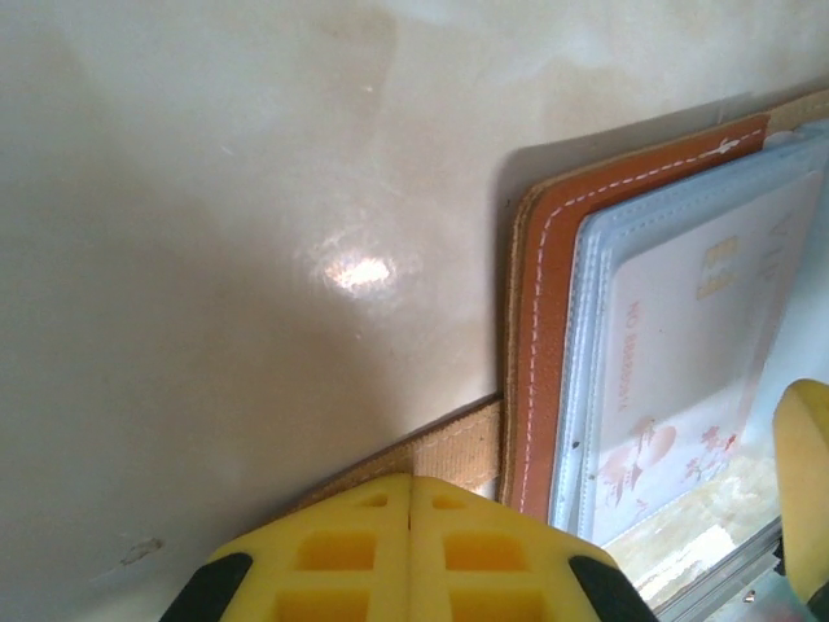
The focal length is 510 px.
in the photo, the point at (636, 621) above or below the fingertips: below
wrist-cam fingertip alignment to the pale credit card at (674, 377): 5.8 centimetres right, 1.1 centimetres up
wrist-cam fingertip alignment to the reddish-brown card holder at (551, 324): 2.3 centimetres right, 3.4 centimetres up
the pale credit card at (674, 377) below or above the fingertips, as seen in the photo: above
